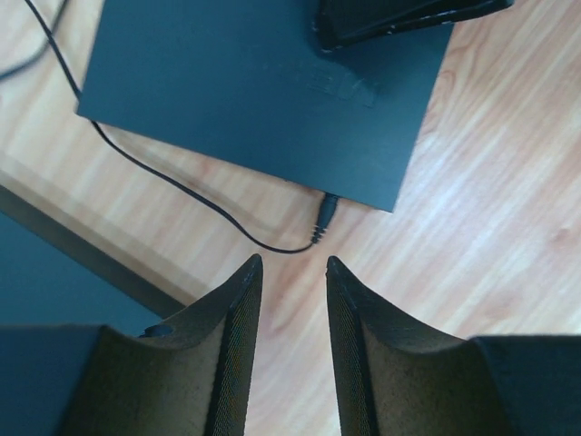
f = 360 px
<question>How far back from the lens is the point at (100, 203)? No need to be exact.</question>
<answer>Estimated at 8 in.</answer>
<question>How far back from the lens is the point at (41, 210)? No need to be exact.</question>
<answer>Estimated at 8 in.</answer>
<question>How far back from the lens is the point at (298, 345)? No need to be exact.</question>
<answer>Estimated at 8 in.</answer>
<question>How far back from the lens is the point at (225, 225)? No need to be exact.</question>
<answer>Estimated at 8 in.</answer>
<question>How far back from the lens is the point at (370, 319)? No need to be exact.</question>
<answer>Estimated at 3 in.</answer>
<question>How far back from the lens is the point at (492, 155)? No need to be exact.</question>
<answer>Estimated at 7 in.</answer>
